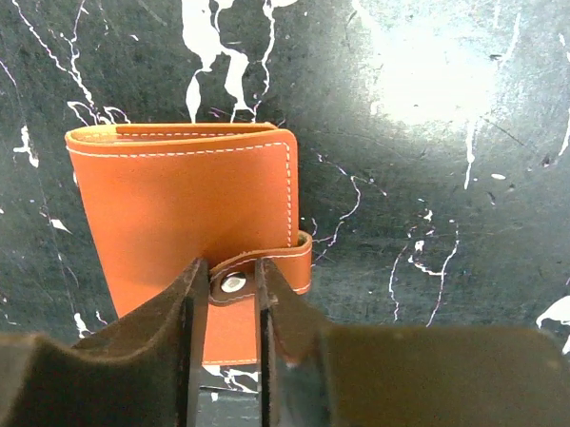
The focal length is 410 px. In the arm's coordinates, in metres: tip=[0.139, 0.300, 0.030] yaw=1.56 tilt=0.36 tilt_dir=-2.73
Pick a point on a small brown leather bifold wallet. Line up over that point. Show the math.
Small brown leather bifold wallet: at (187, 185)
Spot straight below the gripper: (230, 267)
Gap right in the picture ~ -0.012 m
Gap up in the picture ~ 0.034 m
Picture right, in the arm's axes = (cos(yaw), sin(yaw)) = (cos(1.56), sin(1.56)) = (0.011, 1.000)
Picture up, in the arm's axes = (-sin(yaw), cos(yaw)) = (-1.000, 0.011)
Move = gap right * picture right + gap up * picture up = -0.012 * (0.011, 1.000) + 0.034 * (-1.000, 0.011) = (-0.034, -0.012) m
New position = tip + move = (0.139, 0.300) + (-0.034, -0.012) = (0.105, 0.288) m
Length of the move = sqrt((-0.034)**2 + (-0.012)**2) = 0.036 m
Lined up before moving (within 0.02 m)? 0.036 >= 0.02, so no
